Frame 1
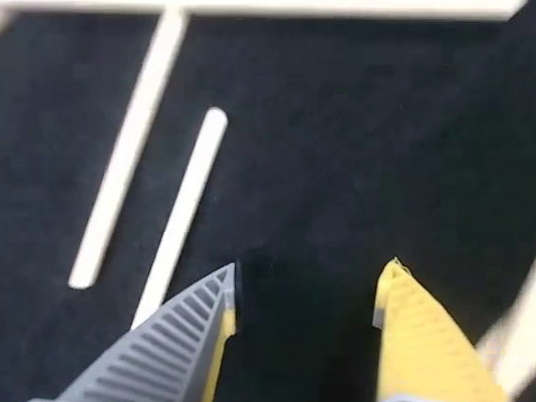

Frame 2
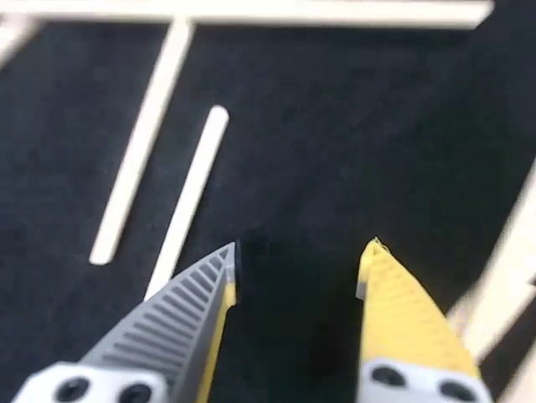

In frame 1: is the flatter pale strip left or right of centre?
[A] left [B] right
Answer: A
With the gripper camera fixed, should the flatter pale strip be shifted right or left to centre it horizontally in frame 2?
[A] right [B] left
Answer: A
